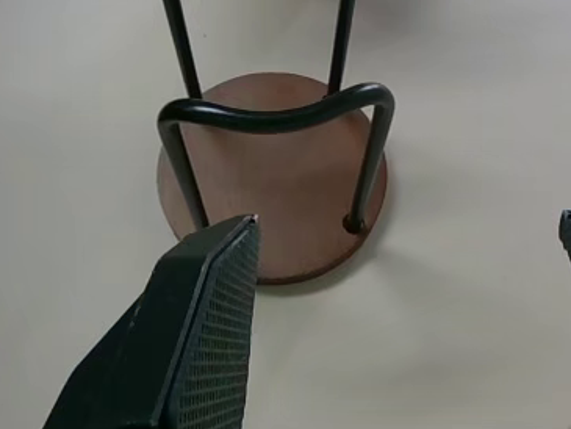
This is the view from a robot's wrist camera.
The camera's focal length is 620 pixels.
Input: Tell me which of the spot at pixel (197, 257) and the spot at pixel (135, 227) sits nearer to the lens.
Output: The spot at pixel (197, 257)
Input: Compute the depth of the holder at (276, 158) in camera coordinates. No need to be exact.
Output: 29 centimeters
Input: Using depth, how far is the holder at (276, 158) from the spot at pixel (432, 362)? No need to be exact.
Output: 11 centimeters
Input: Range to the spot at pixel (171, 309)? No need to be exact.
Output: 7 centimeters
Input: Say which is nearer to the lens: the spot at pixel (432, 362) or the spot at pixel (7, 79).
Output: The spot at pixel (432, 362)
